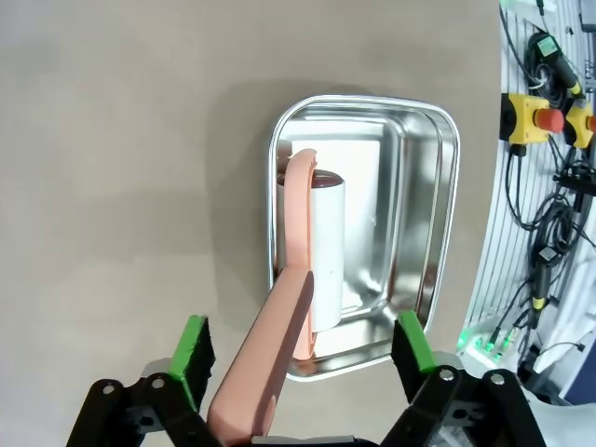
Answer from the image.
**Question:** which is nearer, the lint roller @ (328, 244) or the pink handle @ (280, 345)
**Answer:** pink handle

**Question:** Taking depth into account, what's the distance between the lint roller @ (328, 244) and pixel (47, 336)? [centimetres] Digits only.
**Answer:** 22.6

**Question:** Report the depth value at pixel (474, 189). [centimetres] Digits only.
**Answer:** 29.1

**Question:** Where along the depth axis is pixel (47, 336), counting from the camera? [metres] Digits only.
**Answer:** 0.204

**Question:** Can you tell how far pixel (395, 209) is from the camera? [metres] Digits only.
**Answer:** 0.259

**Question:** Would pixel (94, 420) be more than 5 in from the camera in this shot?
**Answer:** no

